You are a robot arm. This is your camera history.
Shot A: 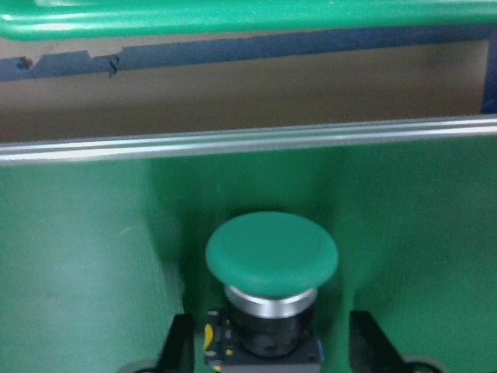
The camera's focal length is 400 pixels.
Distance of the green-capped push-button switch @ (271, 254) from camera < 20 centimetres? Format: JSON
{"estimate": true}

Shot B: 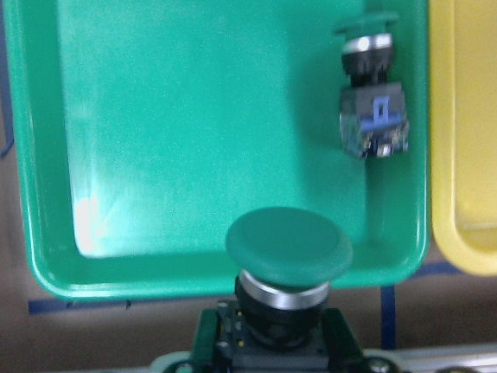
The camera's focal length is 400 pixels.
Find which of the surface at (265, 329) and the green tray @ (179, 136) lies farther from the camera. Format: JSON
{"estimate": "green tray @ (179, 136)"}

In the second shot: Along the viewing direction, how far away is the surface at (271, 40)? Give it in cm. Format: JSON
{"estimate_cm": 25.9}

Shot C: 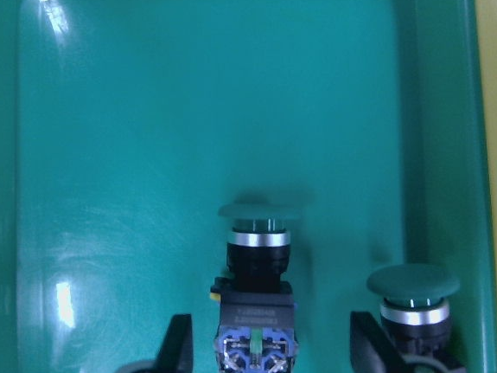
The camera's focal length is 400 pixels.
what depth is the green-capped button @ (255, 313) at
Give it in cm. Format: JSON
{"estimate_cm": 17.5}

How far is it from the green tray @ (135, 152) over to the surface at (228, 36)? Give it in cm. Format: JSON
{"estimate_cm": 7.8}

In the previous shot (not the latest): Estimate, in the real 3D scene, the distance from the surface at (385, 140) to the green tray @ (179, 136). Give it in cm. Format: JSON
{"estimate_cm": 12.9}

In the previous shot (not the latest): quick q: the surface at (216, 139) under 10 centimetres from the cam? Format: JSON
{"estimate": false}

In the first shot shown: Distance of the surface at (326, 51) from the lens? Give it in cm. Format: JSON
{"estimate_cm": 18.6}

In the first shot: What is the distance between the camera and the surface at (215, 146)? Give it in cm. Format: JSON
{"estimate_cm": 12.9}

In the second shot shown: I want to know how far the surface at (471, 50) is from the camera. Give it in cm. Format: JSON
{"estimate_cm": 26.3}

